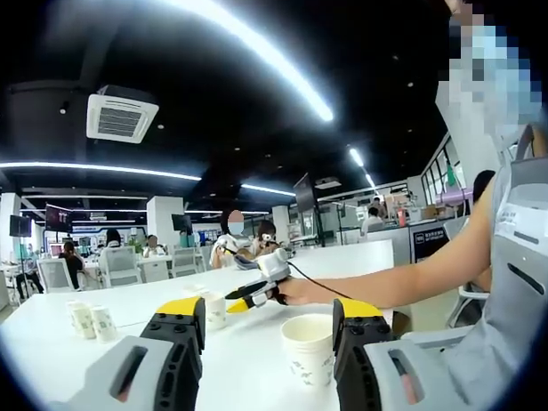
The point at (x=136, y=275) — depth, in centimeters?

180.2 centimeters

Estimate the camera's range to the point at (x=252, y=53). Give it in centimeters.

152.0 centimeters

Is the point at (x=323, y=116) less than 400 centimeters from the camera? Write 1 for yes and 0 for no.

1

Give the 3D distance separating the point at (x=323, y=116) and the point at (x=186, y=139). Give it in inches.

89.2 inches

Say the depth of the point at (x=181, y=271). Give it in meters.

2.637 meters

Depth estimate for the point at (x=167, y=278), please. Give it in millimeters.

2484 millimeters

